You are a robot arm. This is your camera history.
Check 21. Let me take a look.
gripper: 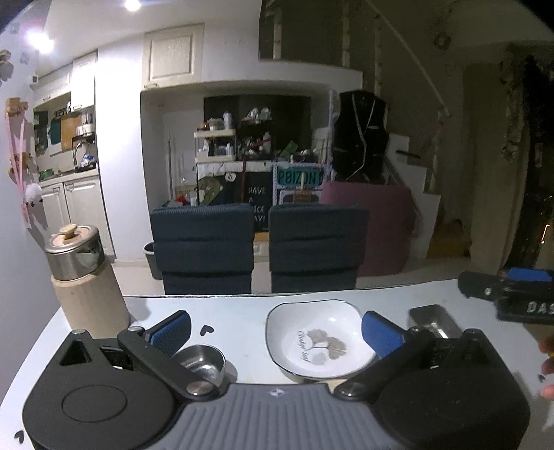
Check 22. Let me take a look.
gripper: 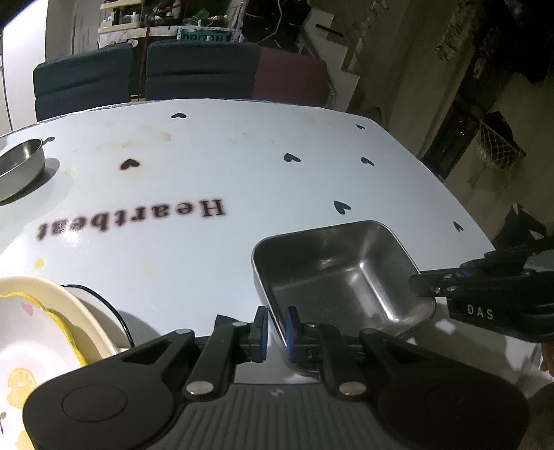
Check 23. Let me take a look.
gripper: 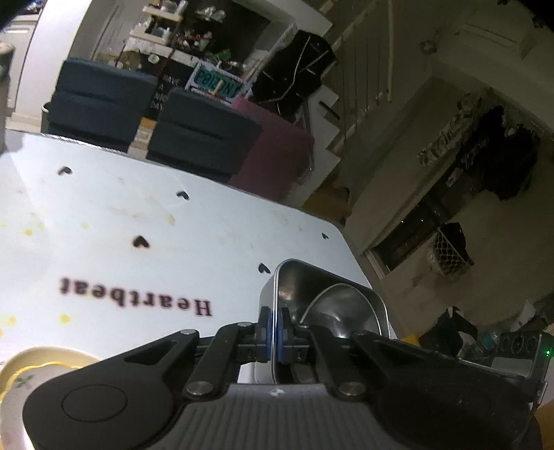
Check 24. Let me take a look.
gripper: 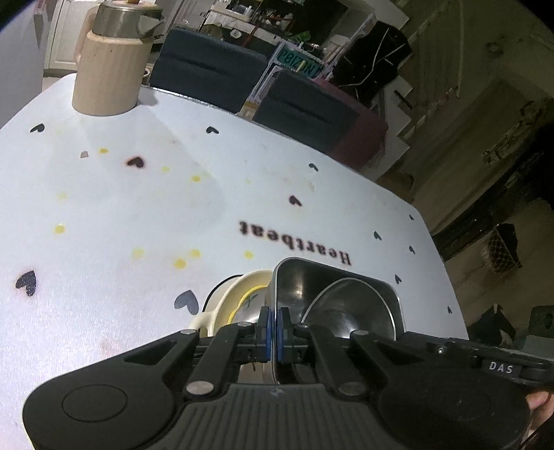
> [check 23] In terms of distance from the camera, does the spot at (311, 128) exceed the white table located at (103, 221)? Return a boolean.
true
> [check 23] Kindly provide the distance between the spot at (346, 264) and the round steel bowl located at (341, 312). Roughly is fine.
approximately 48 cm
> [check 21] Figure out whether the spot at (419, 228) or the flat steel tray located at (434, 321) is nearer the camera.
the flat steel tray located at (434, 321)
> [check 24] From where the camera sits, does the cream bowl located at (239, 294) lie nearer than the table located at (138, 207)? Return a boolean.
true
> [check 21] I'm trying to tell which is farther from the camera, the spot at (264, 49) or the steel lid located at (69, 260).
the spot at (264, 49)
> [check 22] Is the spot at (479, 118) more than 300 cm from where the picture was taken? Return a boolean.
false
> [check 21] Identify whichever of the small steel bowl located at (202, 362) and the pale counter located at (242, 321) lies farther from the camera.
the pale counter
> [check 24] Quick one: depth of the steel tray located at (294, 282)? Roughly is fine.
approximately 21 cm
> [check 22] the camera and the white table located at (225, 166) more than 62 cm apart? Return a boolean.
false
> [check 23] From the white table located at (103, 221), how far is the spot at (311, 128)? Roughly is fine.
approximately 205 cm
